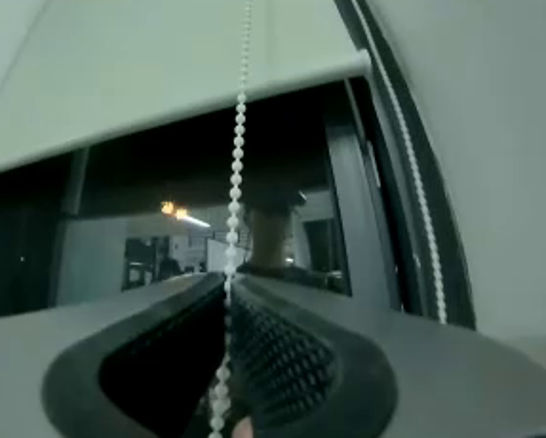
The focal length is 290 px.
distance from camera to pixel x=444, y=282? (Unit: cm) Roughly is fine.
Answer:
Estimated at 20 centimetres.
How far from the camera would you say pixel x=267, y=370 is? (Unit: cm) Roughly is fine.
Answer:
I'd estimate 10 centimetres.
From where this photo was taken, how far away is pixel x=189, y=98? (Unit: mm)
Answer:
The camera is 271 millimetres from pixel x=189, y=98.
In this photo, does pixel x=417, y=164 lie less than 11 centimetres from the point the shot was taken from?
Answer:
No
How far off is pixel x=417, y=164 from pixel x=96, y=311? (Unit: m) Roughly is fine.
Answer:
Just about 0.23 metres.
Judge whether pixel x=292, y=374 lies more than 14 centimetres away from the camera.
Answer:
No
